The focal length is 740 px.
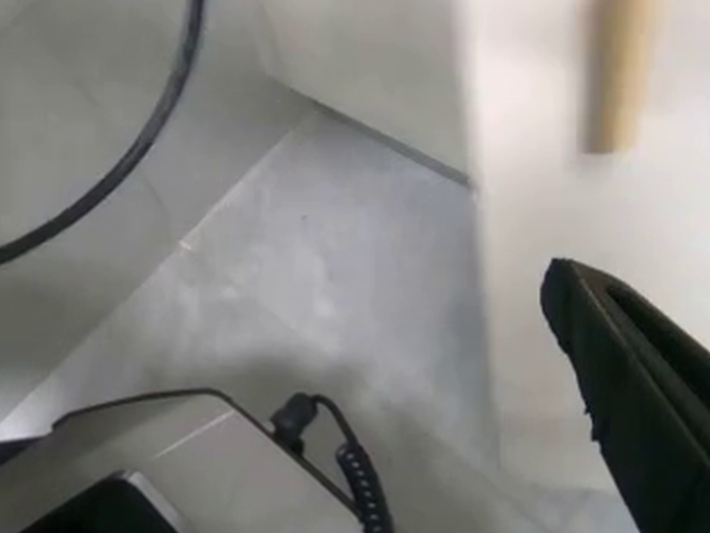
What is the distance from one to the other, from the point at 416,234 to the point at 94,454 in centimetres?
45.2

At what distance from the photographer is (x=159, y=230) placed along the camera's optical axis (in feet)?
2.943

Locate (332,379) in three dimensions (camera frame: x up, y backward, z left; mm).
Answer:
(-125, -831, 27)

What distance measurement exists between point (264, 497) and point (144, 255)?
1.396ft

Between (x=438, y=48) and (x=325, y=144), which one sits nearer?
(x=438, y=48)

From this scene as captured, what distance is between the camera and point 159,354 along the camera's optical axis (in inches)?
35.84

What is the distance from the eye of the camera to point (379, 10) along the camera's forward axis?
696 mm

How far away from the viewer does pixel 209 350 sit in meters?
0.891

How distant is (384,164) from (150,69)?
32.2 cm

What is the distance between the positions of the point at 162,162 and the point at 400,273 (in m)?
0.302

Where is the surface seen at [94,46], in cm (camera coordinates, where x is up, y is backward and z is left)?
(21.5, -69.8, 25.2)

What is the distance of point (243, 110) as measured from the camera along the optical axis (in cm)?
88.3

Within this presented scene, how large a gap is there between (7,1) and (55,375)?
50.4 centimetres

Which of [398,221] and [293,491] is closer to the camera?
[293,491]

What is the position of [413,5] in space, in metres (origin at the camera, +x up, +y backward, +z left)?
(0.220, -0.660, -0.046)

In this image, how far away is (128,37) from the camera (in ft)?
2.359

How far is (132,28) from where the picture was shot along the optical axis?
2.353 feet

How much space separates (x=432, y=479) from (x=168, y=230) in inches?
16.74

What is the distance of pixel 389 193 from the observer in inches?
36.71

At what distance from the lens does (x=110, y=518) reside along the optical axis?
57.2 centimetres
